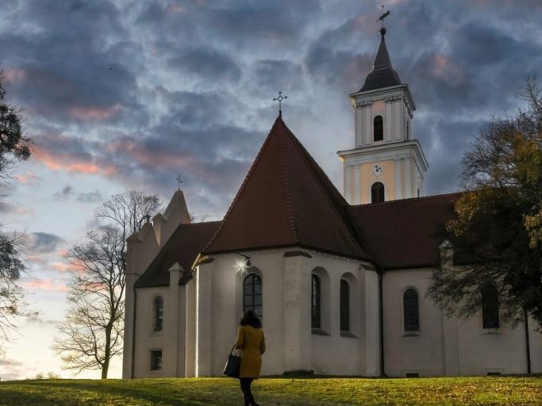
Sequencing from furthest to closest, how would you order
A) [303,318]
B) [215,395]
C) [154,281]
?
[154,281], [303,318], [215,395]

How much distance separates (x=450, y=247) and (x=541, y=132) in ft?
25.0

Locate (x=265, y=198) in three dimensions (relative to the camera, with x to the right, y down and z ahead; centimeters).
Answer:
(-24, -19, 3307)

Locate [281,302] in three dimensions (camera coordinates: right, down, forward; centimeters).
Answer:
(42, 404, 3096)

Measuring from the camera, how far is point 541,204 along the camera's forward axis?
79.1 feet

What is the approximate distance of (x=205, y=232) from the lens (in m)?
43.0

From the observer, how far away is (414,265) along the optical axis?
35.1m

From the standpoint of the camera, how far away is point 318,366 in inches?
1221

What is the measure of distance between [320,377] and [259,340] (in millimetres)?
14770

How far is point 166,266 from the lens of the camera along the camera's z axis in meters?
41.2

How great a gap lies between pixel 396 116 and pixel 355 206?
11.7 meters

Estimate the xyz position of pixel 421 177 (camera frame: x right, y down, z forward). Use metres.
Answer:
(10.49, -1.79, 52.71)

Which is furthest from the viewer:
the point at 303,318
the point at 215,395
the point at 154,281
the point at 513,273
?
the point at 154,281

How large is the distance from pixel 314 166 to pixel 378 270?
680cm

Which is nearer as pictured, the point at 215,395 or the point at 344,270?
the point at 215,395

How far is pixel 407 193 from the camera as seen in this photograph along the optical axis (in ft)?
160

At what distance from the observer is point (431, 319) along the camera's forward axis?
113 ft

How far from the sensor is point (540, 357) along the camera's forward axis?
32.2 metres

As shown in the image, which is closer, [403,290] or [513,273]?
[513,273]

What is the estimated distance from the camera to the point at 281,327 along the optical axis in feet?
101

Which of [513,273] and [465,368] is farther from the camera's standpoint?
[465,368]

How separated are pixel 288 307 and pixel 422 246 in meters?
8.89

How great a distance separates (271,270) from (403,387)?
1295cm
